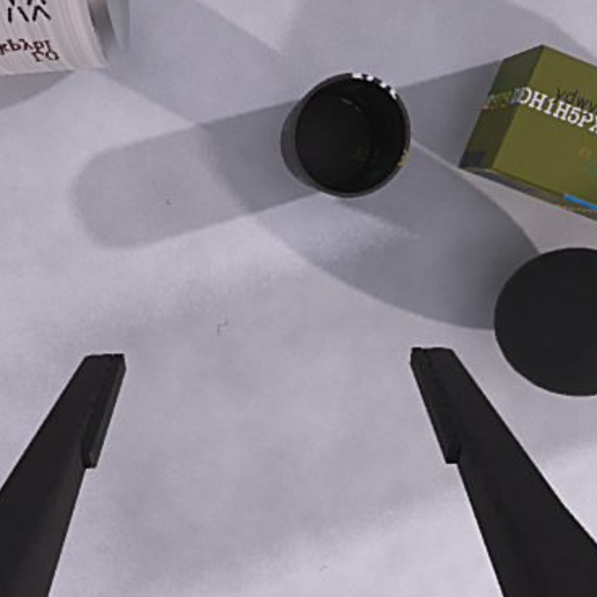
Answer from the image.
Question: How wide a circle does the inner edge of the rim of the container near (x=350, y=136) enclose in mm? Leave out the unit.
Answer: 36

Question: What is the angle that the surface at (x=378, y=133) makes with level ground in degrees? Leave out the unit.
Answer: 88

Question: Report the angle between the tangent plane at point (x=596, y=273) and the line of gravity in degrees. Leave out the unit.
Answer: 37

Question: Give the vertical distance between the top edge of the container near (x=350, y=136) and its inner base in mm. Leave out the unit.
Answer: 47

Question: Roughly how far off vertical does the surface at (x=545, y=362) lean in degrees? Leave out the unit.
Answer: 39

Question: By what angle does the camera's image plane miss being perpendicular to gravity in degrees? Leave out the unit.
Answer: 14

